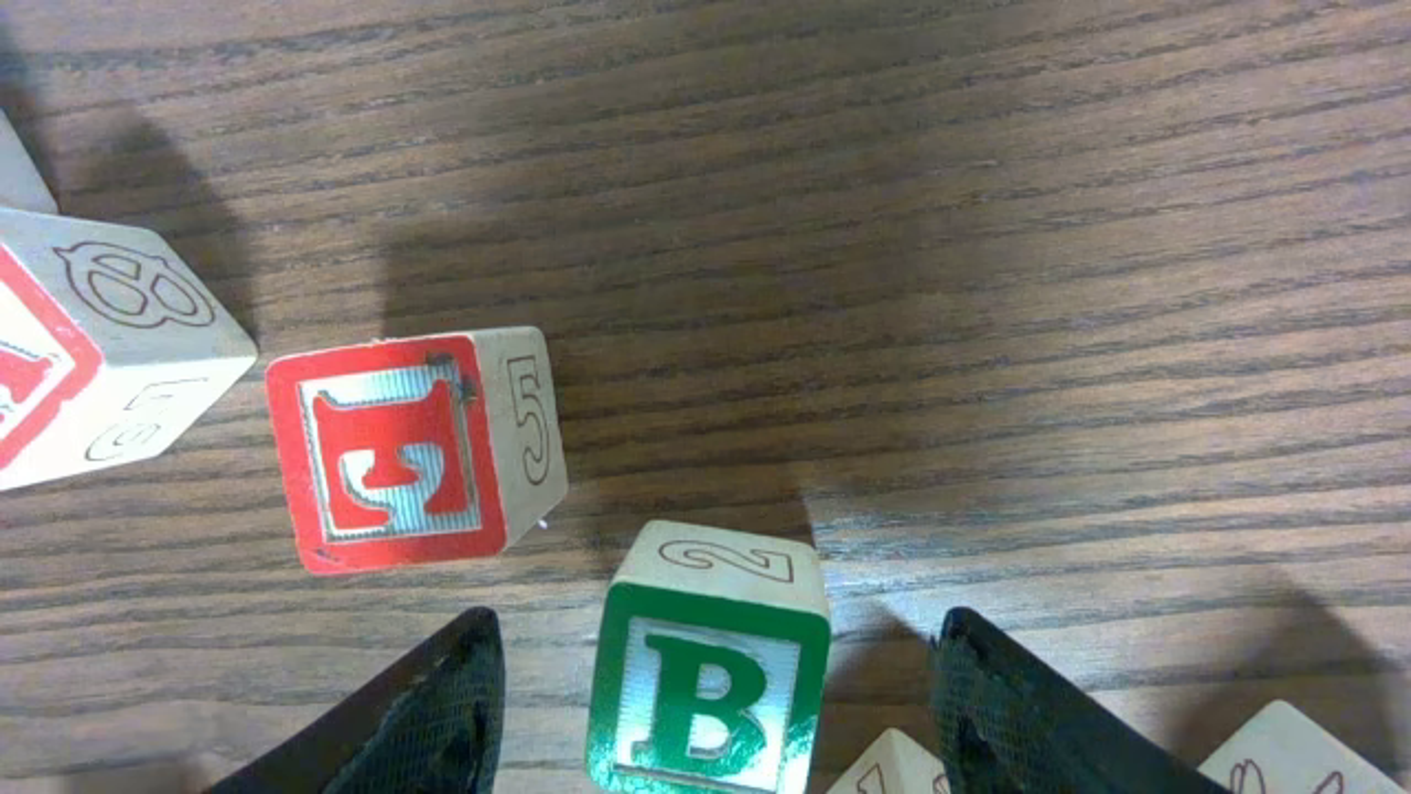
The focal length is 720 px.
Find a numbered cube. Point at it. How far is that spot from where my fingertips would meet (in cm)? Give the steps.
Where the fingertips would meet: at (704, 652), depth ≈ 9.5 cm
Numbered cube: at (713, 638), depth ≈ 9.3 cm
Ahead = object depth − fingertip depth = 9.3 − 9.5 = -0.2 cm
Right of the fingertips ≈ 0.1 cm
Down from the fingertips ≈ -0.3 cm
Total distance = √(ahead² + right² + down²) = √((-0.2)² + 0.1² + (-0.3)²) = 0.4 cm
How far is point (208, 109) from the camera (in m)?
0.12
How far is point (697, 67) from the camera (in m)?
0.12
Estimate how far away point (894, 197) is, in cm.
11.5
